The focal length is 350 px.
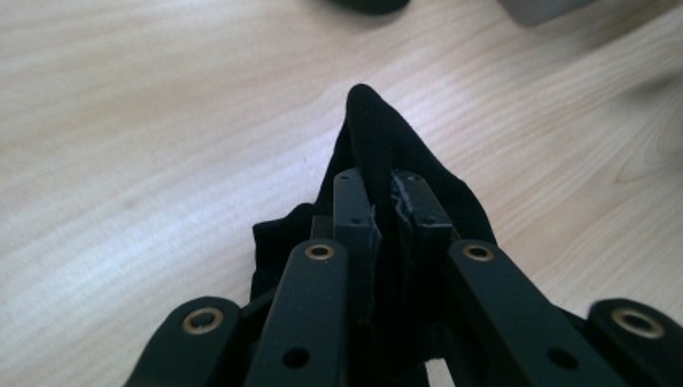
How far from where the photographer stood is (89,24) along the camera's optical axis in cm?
17.2

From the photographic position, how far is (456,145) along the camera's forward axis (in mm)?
197

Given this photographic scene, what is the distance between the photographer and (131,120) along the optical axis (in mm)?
163

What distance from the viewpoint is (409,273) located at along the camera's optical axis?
8.1 centimetres

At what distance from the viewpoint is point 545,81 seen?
0.226m

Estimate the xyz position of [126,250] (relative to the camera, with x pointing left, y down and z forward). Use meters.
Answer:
(0.091, 0.024, 0.148)

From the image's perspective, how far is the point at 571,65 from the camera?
23.5cm

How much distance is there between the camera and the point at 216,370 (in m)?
0.050

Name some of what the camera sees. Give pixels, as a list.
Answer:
- black cloth (379,145)

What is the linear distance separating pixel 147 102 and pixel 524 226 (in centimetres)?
20.5

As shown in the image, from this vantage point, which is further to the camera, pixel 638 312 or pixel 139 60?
pixel 139 60

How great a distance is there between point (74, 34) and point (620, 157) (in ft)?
1.043

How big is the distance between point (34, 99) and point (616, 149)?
1.056 feet

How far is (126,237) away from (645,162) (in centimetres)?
30.1

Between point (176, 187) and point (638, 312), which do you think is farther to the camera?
point (176, 187)

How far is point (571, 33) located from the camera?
0.802 ft

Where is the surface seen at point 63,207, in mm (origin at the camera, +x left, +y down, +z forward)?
(118, 6, 147)

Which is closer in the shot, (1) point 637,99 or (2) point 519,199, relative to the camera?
(2) point 519,199
